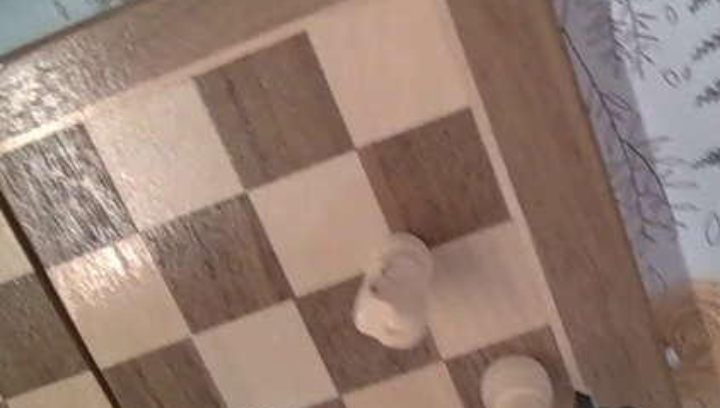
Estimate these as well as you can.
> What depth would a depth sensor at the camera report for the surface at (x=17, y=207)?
19.3 cm
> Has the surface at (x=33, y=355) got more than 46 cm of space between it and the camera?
Nope
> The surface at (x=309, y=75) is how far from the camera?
17.7 cm
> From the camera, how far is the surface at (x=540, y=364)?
19.2 cm
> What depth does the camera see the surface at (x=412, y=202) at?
18.3 cm
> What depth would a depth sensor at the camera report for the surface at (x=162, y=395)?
20.5 cm
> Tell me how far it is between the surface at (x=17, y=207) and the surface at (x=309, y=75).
8.3 cm
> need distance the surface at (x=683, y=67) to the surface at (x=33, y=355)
19.2 cm
